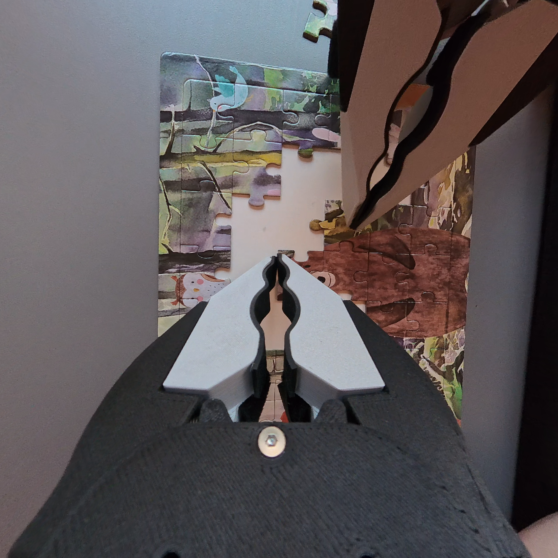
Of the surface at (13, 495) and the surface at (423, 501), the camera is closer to the surface at (423, 501).
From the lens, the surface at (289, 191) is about 16 centimeters away.
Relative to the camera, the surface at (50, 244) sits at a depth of 14 centimeters.
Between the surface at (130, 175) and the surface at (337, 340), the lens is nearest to the surface at (337, 340).
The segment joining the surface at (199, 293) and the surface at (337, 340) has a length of 10 centimeters.
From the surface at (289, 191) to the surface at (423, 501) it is 15 centimeters.
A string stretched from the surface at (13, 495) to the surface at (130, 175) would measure 21 centimeters.
